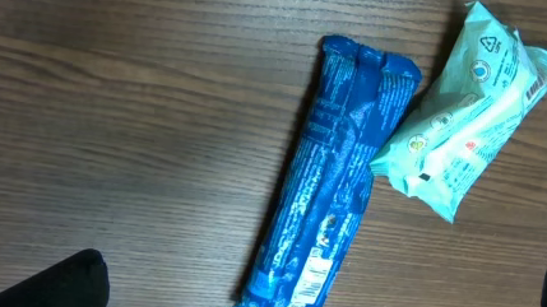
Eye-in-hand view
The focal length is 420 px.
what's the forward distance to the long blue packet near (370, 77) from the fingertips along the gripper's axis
It's 15.4 centimetres.
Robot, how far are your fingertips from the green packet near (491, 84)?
Something like 17.9 centimetres.
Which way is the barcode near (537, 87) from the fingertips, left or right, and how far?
Best guess: 13.2 centimetres to the right.
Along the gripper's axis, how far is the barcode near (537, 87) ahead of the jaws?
The barcode near (537, 87) is 16.4 centimetres ahead.
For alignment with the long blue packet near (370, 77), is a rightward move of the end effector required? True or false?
true
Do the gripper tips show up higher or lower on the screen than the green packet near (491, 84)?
The gripper tips are lower in the image.
